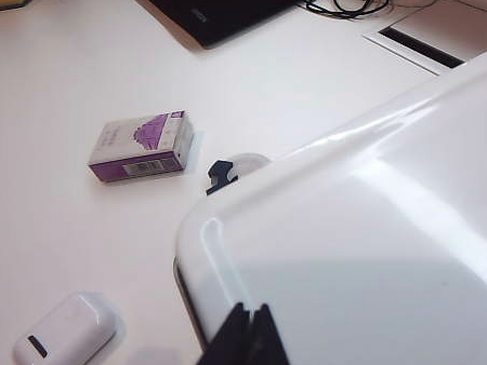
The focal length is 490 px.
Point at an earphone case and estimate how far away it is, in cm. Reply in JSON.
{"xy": [65, 340], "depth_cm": 29.0}
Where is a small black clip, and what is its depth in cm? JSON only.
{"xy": [216, 172], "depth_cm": 37.7}
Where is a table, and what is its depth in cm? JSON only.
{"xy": [45, 200], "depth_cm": 42.5}
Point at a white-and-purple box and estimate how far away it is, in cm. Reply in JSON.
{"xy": [141, 146], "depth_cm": 40.9}
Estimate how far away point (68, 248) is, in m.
0.38
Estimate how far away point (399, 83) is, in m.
0.45
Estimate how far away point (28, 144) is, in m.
0.50
